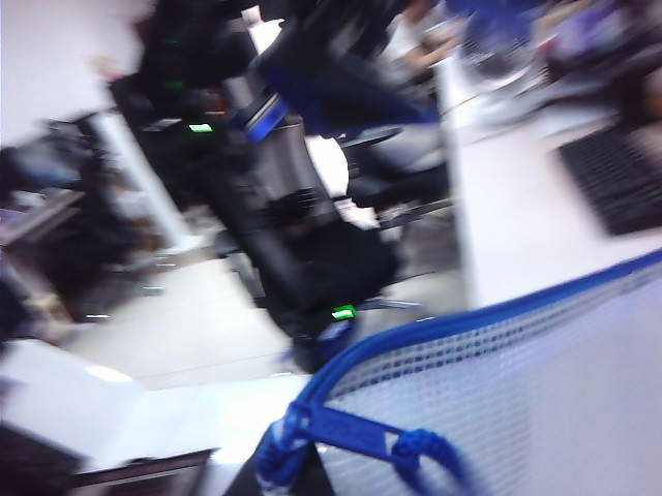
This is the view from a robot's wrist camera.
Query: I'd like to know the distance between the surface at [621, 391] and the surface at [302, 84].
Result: 43.2 centimetres
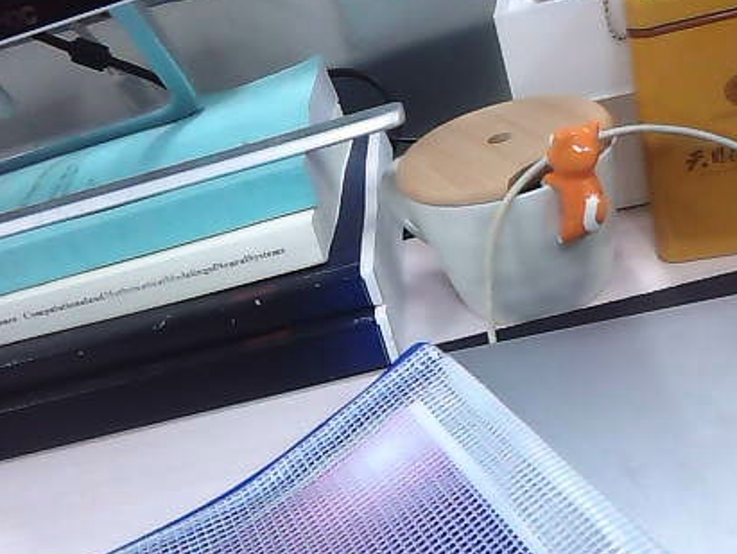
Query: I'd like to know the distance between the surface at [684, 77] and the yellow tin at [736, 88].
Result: 2.2 centimetres
